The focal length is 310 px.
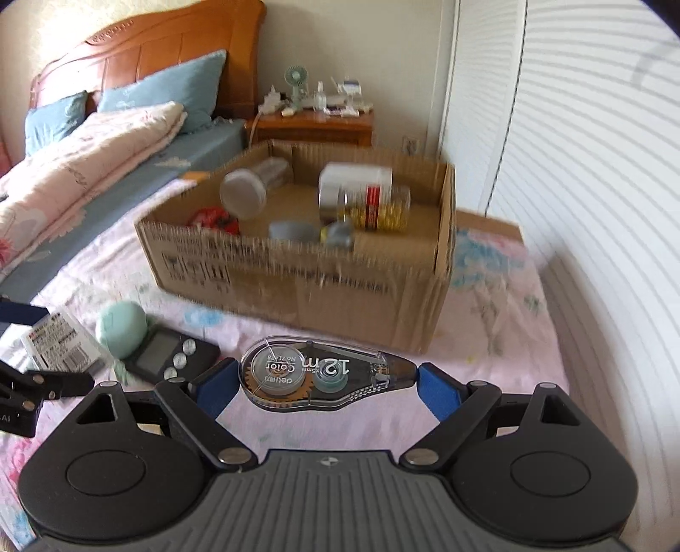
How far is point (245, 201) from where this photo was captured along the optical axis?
1.043 ft

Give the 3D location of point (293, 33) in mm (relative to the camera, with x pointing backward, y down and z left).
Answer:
(-1056, -1150, 156)

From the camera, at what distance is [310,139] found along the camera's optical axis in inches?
41.49

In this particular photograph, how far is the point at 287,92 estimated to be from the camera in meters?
1.197

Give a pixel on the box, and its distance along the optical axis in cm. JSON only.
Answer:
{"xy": [298, 289], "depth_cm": 21.5}

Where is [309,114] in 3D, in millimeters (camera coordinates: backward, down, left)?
(-1093, -686, 75)

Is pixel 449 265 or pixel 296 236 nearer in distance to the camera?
pixel 449 265

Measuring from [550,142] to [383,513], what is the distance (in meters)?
0.594

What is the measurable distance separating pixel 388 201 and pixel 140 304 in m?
0.260

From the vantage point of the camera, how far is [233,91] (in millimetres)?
1100

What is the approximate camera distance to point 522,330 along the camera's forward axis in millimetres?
243

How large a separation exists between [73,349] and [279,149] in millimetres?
348

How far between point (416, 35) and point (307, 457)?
1.549m

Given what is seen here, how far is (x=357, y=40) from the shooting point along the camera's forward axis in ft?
3.502

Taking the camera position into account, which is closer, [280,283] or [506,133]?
[280,283]

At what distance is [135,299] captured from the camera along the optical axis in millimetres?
268

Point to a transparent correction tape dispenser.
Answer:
(319, 374)

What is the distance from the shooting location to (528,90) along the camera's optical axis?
0.442 meters

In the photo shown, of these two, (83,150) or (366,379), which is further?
(83,150)
